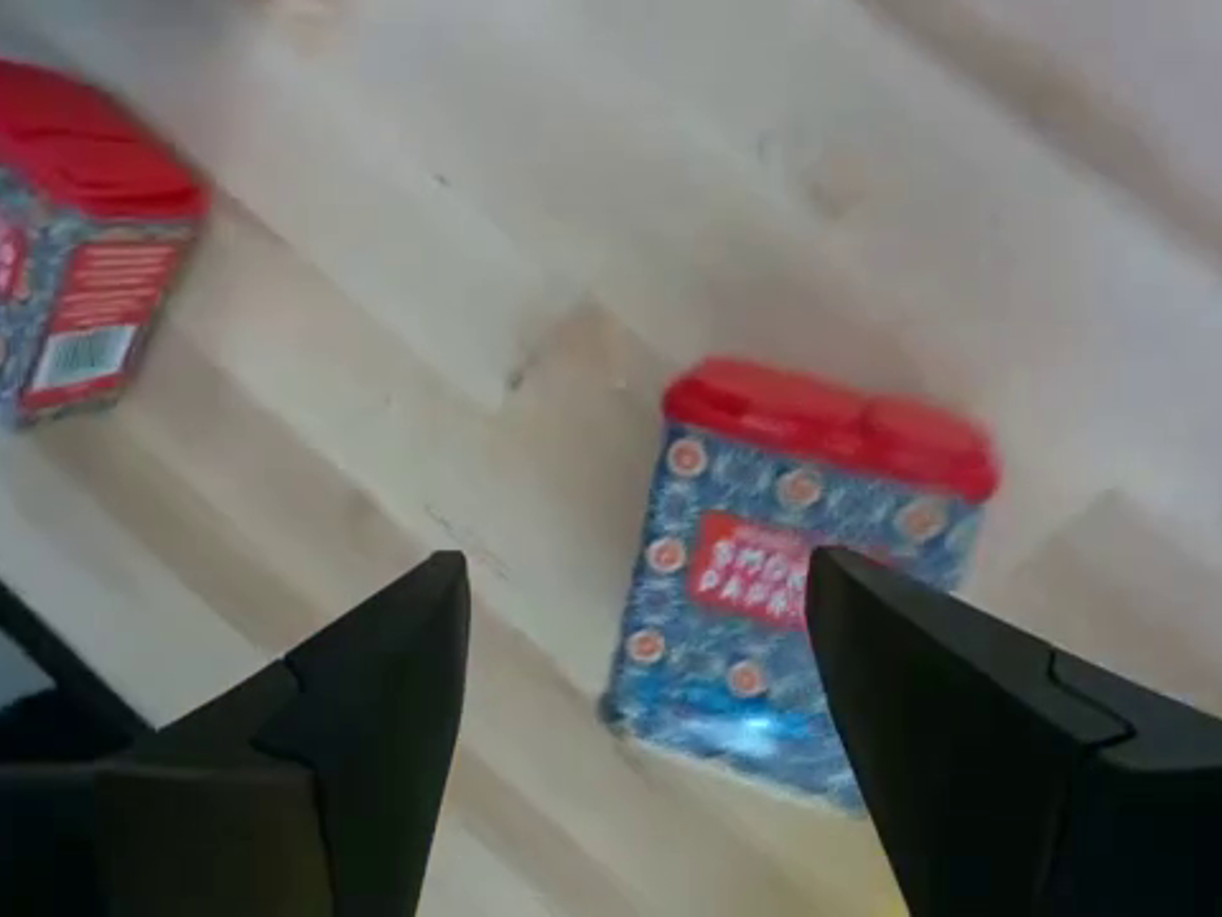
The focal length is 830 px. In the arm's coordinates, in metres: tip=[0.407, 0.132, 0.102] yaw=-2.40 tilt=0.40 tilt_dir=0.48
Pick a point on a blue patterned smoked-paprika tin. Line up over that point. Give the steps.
Blue patterned smoked-paprika tin: at (42, 205)
Going straight down, the gripper lands at: (747, 478)
Error right in the picture ≈ -0.176 m
Error up in the picture ≈ 0.053 m
Picture right, in the arm's axes = (cos(yaw), sin(yaw)) = (cos(-2.40), sin(-2.40)) = (-0.737, -0.675)
Picture up, in the arm's axes = (-sin(yaw), cos(yaw)) = (0.675, -0.737)
Move = error right × picture right + error up × picture up = -0.176 × (-0.737, -0.675) + 0.053 × (0.675, -0.737) = (0.165, 0.080) m
Target = tip + move = (0.407, 0.132) + (0.165, 0.080) = (0.572, 0.212) m
Length of the move = √(0.165² + 0.080²) = 0.183 m
Already lined up (within 0.02 m)? 0.183 ≥ 0.02, so no
